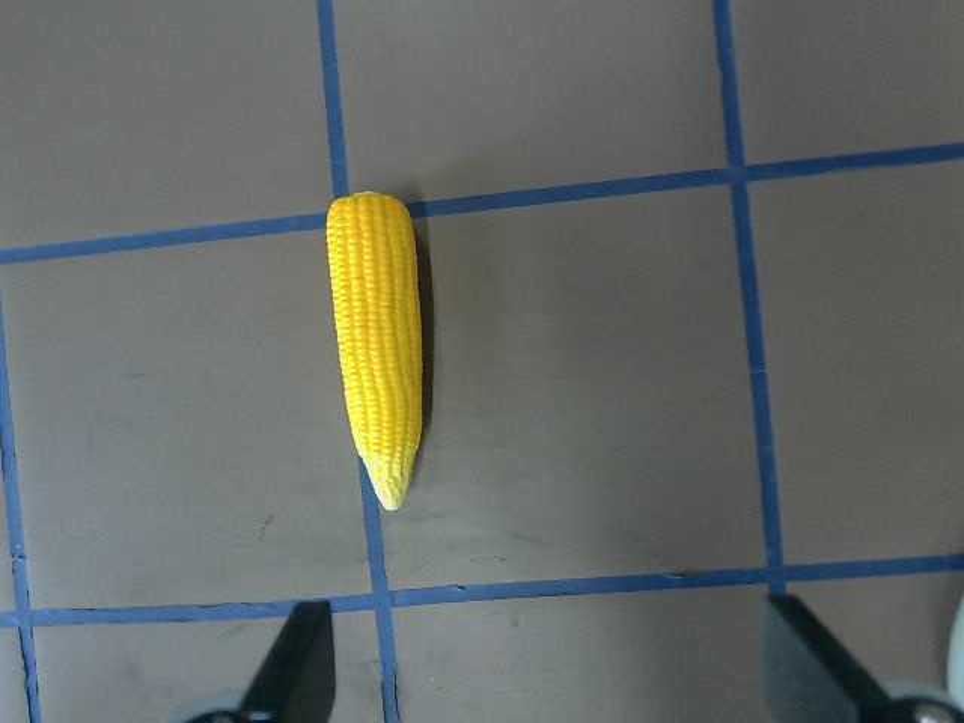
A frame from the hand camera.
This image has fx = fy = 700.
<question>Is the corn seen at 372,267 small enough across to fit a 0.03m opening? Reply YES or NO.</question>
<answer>NO</answer>
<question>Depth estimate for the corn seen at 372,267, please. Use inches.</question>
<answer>roughly 15.2in</answer>
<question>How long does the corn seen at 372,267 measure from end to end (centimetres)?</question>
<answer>roughly 18.2cm</answer>
